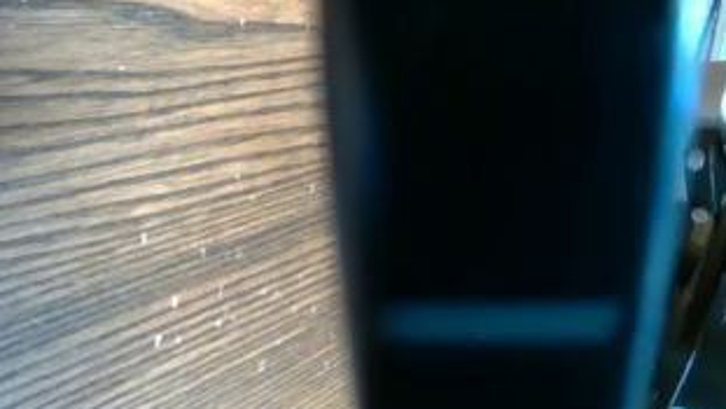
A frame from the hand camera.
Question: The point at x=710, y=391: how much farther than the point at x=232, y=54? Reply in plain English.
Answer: The depth offset of the point at x=710, y=391 relative to the point at x=232, y=54 is 51 mm.

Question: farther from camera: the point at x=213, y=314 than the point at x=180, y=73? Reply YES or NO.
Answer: YES

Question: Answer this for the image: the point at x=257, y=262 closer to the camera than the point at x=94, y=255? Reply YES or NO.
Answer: NO

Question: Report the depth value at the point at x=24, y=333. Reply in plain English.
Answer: Relative to the camera, the point at x=24, y=333 sits at a depth of 181 mm.

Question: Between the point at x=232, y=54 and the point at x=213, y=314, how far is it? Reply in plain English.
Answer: Taking depth into account, the point at x=213, y=314 and the point at x=232, y=54 are 74 mm apart.

